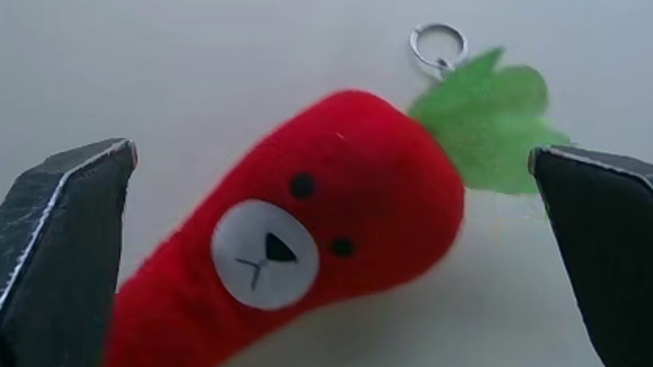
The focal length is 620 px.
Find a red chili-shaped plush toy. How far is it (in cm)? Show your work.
Position in the image: (345, 206)
Opposite edges: (244, 156), (330, 301)
Apparent size = sqrt((330 - 244)**2 + (301 - 156)**2) = 169 px
Actual size ~ 3.8 cm
Depth = focal length * actual size / apparent size = 620 * 3.8 / 169 = 13.9 cm
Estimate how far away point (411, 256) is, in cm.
13.6
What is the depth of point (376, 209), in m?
0.132
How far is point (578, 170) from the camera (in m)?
0.090
